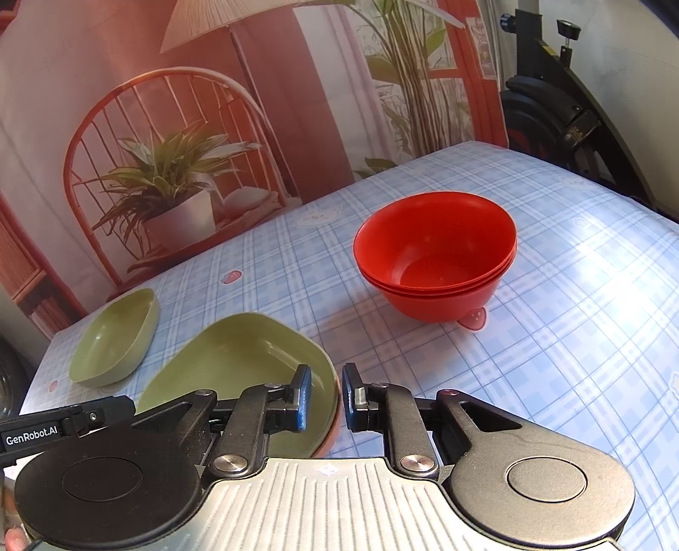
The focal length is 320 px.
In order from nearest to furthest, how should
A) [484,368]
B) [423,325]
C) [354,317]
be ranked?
[484,368] < [423,325] < [354,317]

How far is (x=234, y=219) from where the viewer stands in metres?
0.56

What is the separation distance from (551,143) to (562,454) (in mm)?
773

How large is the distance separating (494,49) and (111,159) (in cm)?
84.7

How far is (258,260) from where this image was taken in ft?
1.25

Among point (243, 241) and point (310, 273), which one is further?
point (243, 241)

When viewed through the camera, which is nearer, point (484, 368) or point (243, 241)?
point (484, 368)

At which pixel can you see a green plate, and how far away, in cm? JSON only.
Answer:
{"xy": [242, 365], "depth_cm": 19.9}

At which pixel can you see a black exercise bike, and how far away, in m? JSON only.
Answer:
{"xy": [552, 115], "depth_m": 0.480}

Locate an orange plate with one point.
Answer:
(331,432)

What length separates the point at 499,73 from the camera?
545mm

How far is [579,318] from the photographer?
175 millimetres

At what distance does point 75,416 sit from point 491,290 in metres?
0.27

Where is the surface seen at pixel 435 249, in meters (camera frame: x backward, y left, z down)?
(-0.258, -0.092, -0.040)

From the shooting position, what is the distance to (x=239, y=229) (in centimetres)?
57.7

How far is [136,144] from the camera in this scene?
1.394 ft

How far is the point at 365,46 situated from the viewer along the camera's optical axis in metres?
0.43

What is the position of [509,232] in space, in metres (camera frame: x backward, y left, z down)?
(-0.188, -0.125, -0.044)

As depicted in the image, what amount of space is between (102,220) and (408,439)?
631 mm

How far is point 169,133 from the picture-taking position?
0.43 metres
